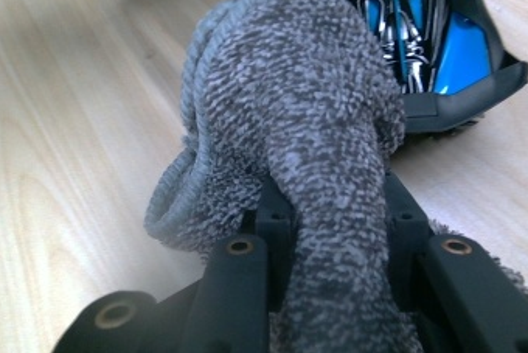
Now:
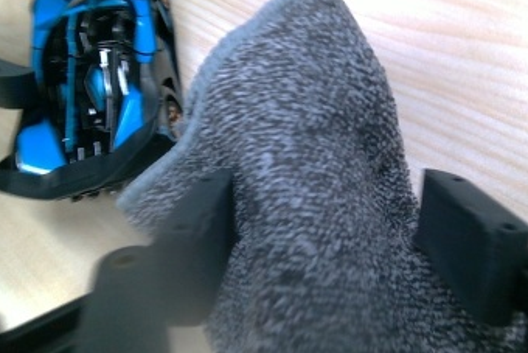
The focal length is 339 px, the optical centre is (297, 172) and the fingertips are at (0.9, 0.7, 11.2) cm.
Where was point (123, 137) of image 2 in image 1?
[463, 77]
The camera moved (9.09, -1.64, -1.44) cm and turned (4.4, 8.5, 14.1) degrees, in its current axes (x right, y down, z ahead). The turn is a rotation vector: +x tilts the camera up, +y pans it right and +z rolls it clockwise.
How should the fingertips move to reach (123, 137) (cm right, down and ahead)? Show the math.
Match in image 1: (463, 77)
Lens distortion: small
With the camera's turn undone = (463, 77) rotated by (-4.4, -8.5, -14.1) degrees = (380, 80)
Parallax in x = 380 − 123 = 257 px
Pixels from centre = 380 − 297 = 83 px
Depth = (focal length × move right − pixels from centre × move ahead) / parallax = (339 × 9.09 − 83 × (-1.44)) / 257 = (3081.51 − (-119.52)) / 257 = 3201.03 / 257 = 12.5 cm
Right of the camera = (x − centre x) × depth / focal length = (123 − 297) × 12.5 / 339 = -6.4 cm
Down from the camera = (y − centre y) × depth / focal length = (137 − 172) × 12.5 / 339 = -1.3 cm
Offset = (right, down, depth) − fingertips = (-6.4, -1.3, 12.5) − (0.9, 0.7, 11.2) = (-7.3, -2.0, 1.3) cm
Between the fingers? no
